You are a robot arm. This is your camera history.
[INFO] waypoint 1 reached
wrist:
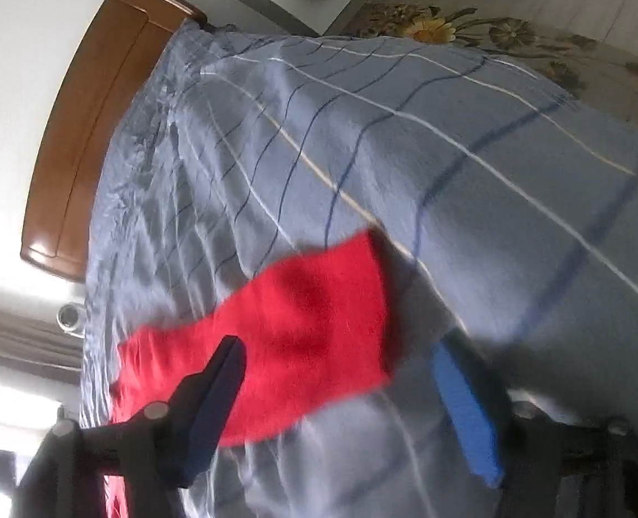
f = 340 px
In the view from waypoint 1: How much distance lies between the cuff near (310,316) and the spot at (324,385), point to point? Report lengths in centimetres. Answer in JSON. {"answer_cm": 3}
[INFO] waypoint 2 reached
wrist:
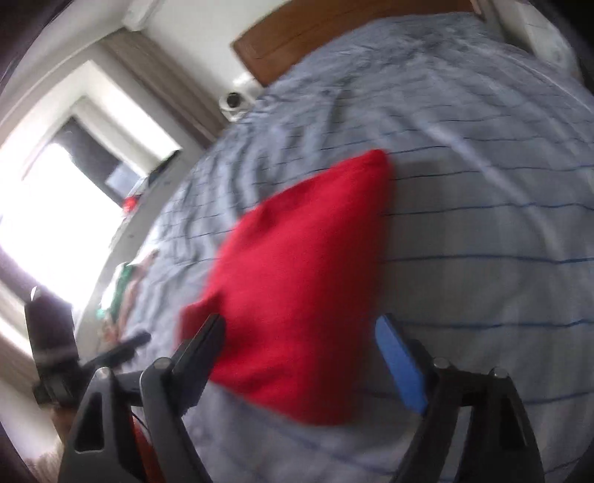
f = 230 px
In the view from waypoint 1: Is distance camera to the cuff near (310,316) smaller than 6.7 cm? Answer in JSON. {"answer": false}
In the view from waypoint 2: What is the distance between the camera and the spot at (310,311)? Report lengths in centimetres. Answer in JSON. {"answer_cm": 14}
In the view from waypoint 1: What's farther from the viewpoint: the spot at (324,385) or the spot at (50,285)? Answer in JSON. {"answer": "spot at (50,285)"}
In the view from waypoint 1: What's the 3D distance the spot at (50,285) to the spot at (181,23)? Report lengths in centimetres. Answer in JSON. {"answer_cm": 190}
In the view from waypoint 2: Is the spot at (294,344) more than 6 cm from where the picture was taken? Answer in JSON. {"answer": true}
